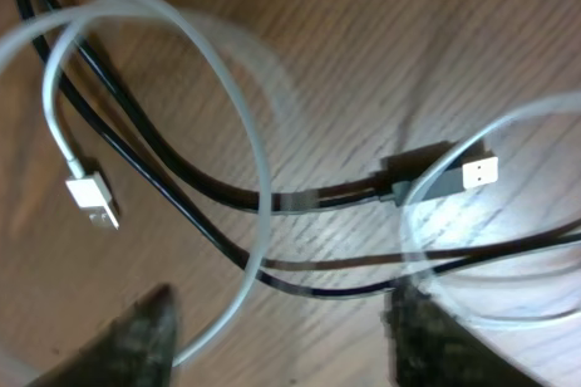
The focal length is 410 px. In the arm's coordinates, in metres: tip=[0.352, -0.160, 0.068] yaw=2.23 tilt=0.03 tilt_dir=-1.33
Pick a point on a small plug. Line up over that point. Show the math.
Small plug: at (88, 189)
Where the gripper would land: (282, 185)
Offset right in the picture ≈ -0.081 m
Offset up in the picture ≈ -0.003 m
Picture right, in the arm's axes = (cos(yaw), sin(yaw)) = (cos(2.23), sin(2.23)) = (-0.612, 0.790)
Picture up, in the arm's axes = (-sin(yaw), cos(yaw)) = (-0.790, -0.612)
Move = offset right · picture right + offset up · picture up = -0.081 · (-0.612, 0.790) + (-0.003) · (-0.790, -0.612) = (0.052, -0.062) m
Target = tip + move = (0.352, -0.160) + (0.052, -0.062) = (0.404, -0.222) m
Length of the move = √(0.052² + (-0.062)²) = 0.081 m
Lined up before the move (within 0.02 m)? 0.081 ≥ 0.02, so no
